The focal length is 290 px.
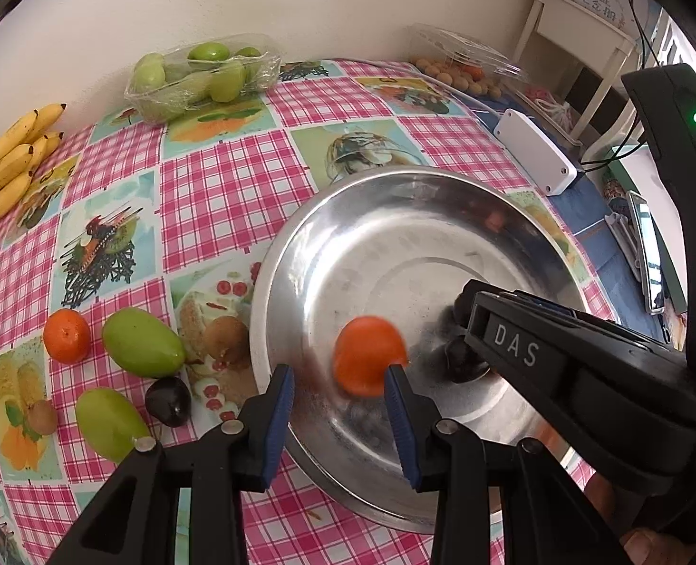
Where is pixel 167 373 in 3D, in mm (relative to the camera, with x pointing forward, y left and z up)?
(127, 95, -47)

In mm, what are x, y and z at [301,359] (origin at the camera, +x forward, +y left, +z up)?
(153, 25, -42)

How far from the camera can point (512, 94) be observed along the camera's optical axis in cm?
42.6

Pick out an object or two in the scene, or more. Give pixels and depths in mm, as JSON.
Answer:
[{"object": "blurred orange", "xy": [370, 355], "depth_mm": 126}, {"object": "white box", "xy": [536, 157], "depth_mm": 269}, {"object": "dark plum", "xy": [462, 361], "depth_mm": 150}, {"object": "steel bowl", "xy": [386, 238], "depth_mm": 203}]

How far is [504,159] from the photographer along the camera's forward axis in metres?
0.288

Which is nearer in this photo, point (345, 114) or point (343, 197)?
point (343, 197)

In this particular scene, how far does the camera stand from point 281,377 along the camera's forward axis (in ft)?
0.326

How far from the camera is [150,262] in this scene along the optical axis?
17.3 cm

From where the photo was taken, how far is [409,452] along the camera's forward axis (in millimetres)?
71

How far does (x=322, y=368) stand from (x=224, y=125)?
0.820 feet

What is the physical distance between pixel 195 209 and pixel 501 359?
218mm

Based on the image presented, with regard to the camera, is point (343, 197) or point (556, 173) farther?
point (556, 173)

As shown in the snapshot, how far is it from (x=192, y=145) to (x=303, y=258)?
181 millimetres

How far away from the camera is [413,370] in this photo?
16.6 centimetres

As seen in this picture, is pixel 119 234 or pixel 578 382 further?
pixel 119 234

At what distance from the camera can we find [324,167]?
232 mm

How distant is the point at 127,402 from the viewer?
0.114 m

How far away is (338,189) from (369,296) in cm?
7.0
